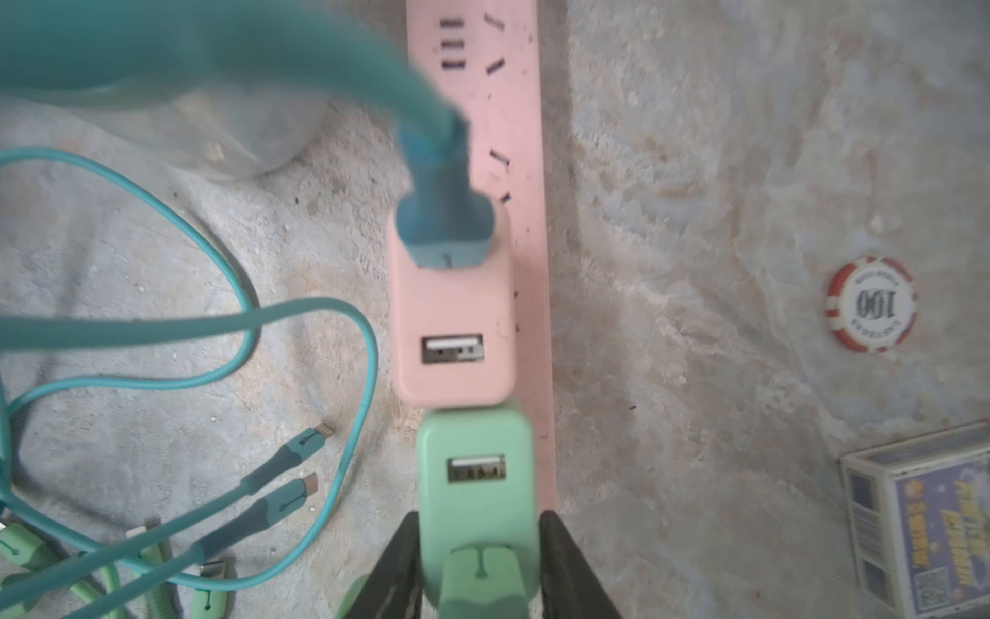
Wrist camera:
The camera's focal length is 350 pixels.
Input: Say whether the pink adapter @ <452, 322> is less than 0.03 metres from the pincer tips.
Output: No
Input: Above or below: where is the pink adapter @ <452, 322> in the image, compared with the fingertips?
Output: Above
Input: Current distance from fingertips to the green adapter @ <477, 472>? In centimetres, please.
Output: 2.9
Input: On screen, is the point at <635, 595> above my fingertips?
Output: No
